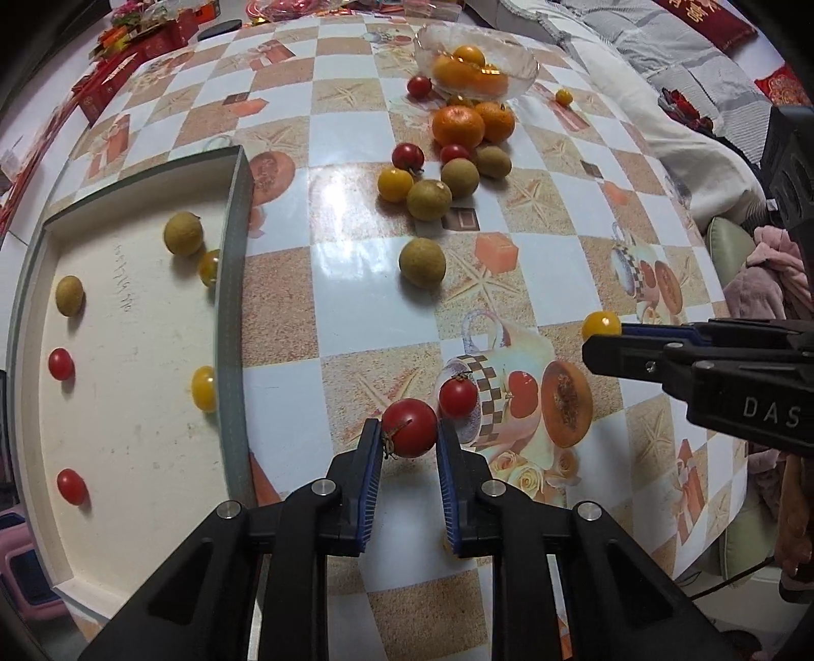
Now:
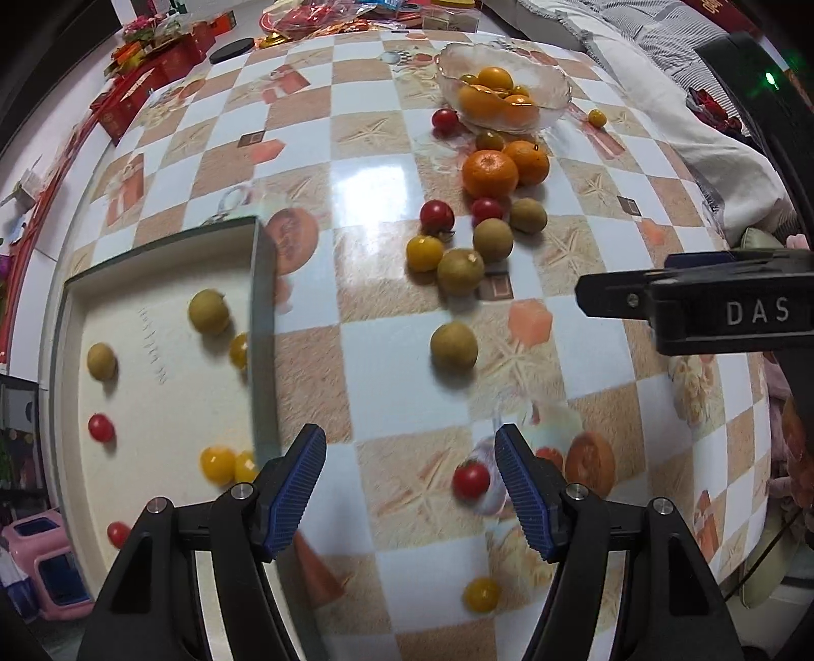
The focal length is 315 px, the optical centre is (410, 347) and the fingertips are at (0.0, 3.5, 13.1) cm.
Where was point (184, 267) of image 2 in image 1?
[162, 202]
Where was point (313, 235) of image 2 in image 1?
[290, 172]
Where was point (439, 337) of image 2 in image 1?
[408, 249]
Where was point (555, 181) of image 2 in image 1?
[520, 141]
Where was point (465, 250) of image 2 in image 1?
[434, 180]
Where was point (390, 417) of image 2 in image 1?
[357, 332]
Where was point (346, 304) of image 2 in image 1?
[317, 228]
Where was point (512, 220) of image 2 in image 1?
[478, 166]
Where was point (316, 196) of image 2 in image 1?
[294, 141]
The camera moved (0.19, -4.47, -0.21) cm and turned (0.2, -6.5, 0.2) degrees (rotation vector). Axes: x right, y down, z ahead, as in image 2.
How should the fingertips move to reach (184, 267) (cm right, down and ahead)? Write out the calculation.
Same point in image 1: (162, 202)
Lens distortion: too large to triangulate
Depth ≈ 17.5 cm
Right of the camera ≈ -15.9 cm
Down from the camera ≈ -5.6 cm
Offset = (right, down, depth) - fingertips = (-15.9, -5.6, 17.5) - (0.0, 3.5, 13.1) = (-15.9, -9.1, 4.4) cm
Would closing now pinch that exact spot? no
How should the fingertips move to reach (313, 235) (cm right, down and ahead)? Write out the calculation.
Same point in image 1: (290, 172)
Lens distortion: too large to triangulate
Depth ≈ 18.9 cm
Right of the camera ≈ -6.3 cm
Down from the camera ≈ -7.3 cm
Offset = (right, down, depth) - fingertips = (-6.3, -7.3, 18.9) - (0.0, 3.5, 13.1) = (-6.3, -10.8, 5.8) cm
Would closing now pinch that exact spot? no
